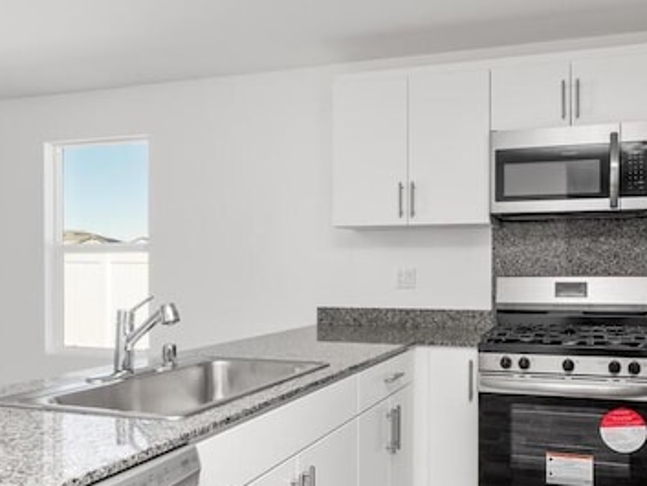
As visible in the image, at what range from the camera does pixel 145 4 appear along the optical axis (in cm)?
299

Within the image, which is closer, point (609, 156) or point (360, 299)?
point (609, 156)

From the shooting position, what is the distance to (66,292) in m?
4.54

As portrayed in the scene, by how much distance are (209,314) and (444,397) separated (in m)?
1.73

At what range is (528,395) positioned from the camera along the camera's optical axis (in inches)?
97.9

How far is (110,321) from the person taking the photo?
4.40 m

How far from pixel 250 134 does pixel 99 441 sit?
2.85 m

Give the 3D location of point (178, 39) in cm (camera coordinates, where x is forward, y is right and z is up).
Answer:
(340, -71, 101)

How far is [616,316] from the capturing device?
2.93 meters

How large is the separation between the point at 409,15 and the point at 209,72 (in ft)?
4.66

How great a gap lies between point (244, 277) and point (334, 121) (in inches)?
45.3

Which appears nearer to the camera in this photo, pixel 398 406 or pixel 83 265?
pixel 398 406

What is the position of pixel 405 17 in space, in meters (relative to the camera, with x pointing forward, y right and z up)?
(2.99, 0.39, 1.04)

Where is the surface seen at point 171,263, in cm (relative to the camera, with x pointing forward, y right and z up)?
(410, -93, -14)

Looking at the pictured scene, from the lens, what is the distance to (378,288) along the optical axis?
3.51 m

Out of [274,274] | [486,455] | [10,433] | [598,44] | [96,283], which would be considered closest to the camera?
[10,433]

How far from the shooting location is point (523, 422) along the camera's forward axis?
2491 mm

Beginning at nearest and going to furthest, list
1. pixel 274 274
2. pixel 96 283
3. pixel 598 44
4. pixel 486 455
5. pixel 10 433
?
pixel 10 433, pixel 486 455, pixel 598 44, pixel 274 274, pixel 96 283

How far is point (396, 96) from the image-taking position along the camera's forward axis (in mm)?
3113

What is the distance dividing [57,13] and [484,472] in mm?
2808

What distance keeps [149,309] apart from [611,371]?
283 cm

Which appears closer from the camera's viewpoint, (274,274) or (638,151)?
(638,151)

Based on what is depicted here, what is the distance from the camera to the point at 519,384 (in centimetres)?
250
